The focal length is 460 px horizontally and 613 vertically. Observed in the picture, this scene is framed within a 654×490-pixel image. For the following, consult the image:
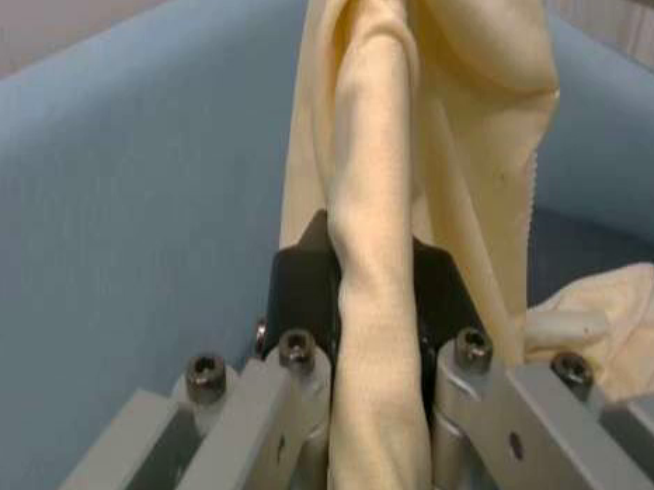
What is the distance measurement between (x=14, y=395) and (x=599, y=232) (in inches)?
31.22

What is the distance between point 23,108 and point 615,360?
67.5 cm

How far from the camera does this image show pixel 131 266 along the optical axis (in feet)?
1.83

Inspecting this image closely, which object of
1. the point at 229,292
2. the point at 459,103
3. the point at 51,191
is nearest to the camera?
the point at 459,103

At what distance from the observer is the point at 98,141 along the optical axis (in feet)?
1.65

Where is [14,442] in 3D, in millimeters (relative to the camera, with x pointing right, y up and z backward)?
(-359, -170, -502)

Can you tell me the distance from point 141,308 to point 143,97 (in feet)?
0.66

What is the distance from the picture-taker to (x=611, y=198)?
0.67 m

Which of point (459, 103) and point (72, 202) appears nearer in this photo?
point (459, 103)

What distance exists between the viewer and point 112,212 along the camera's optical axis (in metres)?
0.53

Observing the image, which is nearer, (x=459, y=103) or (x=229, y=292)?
(x=459, y=103)

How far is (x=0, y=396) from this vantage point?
479 mm

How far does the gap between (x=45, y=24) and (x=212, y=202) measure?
255mm

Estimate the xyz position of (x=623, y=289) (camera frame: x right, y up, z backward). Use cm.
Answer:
(36.0, -4.1, -56.2)

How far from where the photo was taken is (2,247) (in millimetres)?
450

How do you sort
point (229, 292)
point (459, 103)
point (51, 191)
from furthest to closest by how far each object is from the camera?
point (229, 292) → point (51, 191) → point (459, 103)

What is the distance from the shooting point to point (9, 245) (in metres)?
0.45

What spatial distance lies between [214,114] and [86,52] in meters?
0.16

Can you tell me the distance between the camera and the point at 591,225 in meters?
0.70

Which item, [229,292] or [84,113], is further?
[229,292]

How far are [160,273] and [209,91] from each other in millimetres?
190

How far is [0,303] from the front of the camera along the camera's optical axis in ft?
1.51

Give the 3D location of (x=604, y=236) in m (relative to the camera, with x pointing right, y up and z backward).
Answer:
(0.408, 0.009, -0.683)
